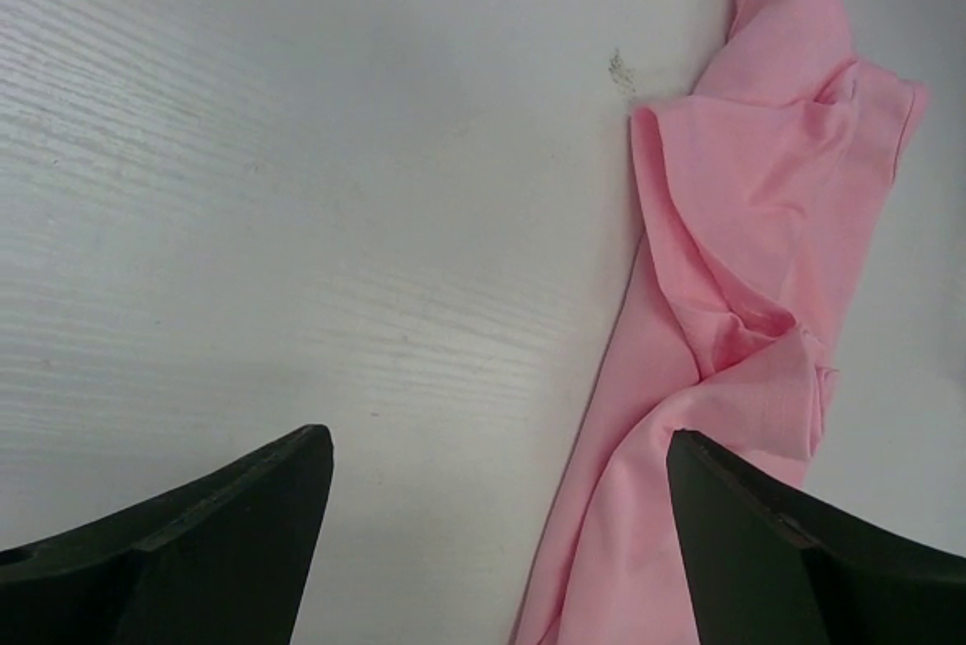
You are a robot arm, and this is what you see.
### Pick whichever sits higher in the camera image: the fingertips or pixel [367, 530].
In the camera image, the fingertips appear higher than pixel [367, 530].

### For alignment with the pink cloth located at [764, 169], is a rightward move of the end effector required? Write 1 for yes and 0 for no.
1

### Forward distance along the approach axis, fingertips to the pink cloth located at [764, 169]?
Still 202 mm.

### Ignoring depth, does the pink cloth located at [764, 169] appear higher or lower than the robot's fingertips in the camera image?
The pink cloth located at [764, 169] is higher in the camera image.

